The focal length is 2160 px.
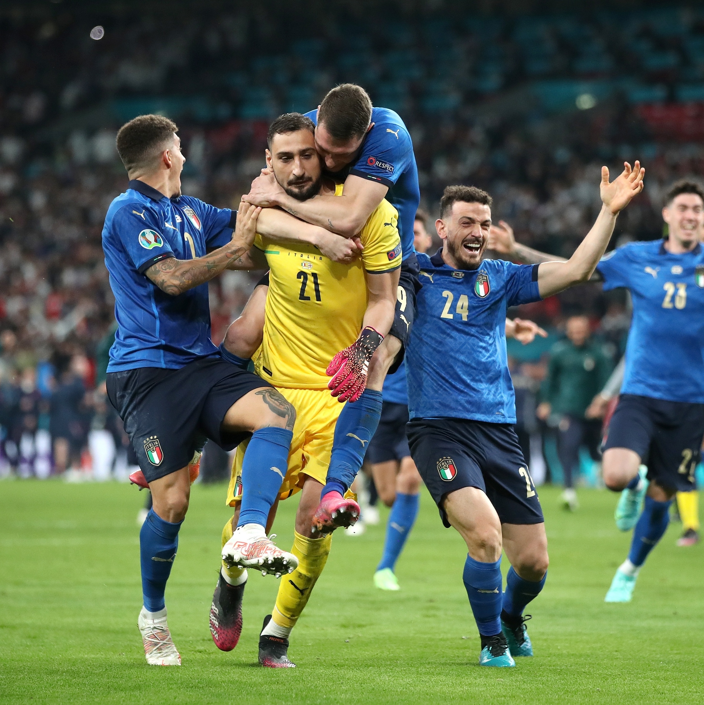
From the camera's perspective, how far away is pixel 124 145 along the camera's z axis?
35.2ft

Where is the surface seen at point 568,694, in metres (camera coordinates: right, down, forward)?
(0.92, 1.44, 9.12)

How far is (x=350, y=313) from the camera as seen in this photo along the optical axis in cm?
1075

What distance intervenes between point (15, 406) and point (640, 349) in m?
31.4

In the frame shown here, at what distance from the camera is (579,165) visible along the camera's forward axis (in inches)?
1978

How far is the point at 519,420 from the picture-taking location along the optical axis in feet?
122

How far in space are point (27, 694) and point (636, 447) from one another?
6.87 m

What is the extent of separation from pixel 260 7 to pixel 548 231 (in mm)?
21058

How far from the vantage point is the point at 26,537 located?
22.8 m

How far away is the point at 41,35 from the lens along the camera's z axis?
67375 millimetres

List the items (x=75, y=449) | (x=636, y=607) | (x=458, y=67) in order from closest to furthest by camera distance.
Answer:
(x=636, y=607) → (x=75, y=449) → (x=458, y=67)

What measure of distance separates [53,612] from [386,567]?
138 inches

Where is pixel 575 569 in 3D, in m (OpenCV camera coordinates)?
(1.91, 1.85, 18.39)

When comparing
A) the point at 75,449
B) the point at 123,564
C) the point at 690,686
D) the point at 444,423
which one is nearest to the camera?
the point at 690,686

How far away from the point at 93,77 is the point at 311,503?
56.4 meters

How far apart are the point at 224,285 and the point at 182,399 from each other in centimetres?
4016

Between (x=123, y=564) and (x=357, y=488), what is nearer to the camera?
(x=123, y=564)

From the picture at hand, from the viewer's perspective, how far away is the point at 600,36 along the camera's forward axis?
189ft

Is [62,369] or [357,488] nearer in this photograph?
[357,488]

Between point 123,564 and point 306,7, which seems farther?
point 306,7

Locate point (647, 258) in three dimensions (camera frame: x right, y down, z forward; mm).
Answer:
(2151, -683, 15687)

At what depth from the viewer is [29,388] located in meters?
45.6

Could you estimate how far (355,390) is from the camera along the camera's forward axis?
9937 mm
